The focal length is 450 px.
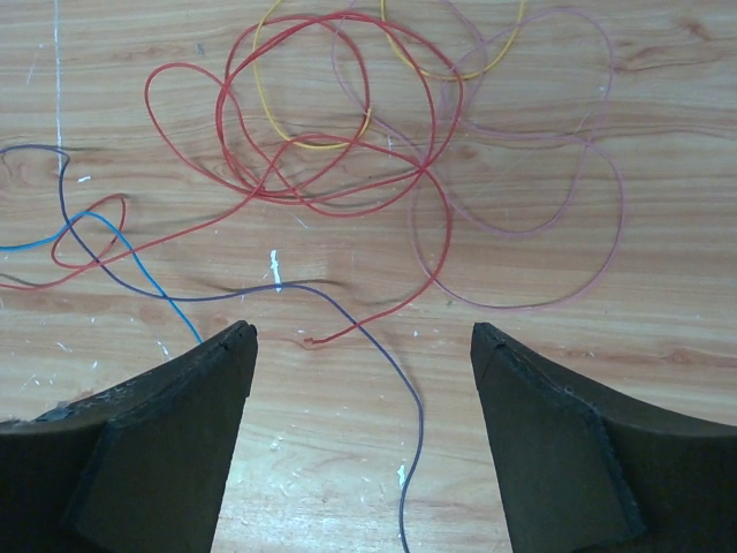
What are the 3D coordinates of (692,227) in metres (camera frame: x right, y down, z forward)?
(0.178, -0.025, 0.241)

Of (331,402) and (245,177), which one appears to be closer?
(331,402)

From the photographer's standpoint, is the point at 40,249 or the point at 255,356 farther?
the point at 40,249

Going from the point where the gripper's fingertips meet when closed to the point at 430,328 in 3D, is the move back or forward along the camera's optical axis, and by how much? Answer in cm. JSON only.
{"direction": "forward", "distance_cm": 11.1}

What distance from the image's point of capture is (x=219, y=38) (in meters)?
0.299

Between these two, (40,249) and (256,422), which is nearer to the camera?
(256,422)

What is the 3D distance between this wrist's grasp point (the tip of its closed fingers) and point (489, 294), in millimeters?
133

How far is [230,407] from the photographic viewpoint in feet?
0.403

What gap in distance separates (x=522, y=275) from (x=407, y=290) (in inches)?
2.60

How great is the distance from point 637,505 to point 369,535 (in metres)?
0.230

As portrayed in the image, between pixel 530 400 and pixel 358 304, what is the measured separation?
17.3 cm

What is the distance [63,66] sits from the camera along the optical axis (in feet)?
1.047

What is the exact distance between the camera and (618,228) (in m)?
0.247

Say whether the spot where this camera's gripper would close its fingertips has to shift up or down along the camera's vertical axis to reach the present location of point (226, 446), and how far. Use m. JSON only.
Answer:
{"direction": "down", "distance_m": 0.027}

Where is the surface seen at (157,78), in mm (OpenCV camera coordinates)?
(-143, -134, 305)

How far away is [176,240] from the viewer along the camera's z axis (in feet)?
0.961

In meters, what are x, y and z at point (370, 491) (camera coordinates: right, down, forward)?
(0.003, 0.126, 0.259)

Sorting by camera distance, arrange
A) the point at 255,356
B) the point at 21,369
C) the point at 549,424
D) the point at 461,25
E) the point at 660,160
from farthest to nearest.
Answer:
1. the point at 21,369
2. the point at 461,25
3. the point at 660,160
4. the point at 255,356
5. the point at 549,424

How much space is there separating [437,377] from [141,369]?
0.190 meters

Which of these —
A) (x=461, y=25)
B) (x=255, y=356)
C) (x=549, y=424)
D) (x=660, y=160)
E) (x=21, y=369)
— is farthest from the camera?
(x=21, y=369)

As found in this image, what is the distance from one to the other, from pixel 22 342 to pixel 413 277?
10.77 inches

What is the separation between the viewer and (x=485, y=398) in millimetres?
136

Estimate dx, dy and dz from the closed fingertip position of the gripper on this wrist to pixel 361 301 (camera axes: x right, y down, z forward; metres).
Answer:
(0.004, -0.003, 0.120)

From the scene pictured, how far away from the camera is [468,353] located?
25.6 centimetres

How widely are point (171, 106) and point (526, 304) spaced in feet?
0.864

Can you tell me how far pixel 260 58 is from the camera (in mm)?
293

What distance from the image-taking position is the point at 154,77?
1.003 ft
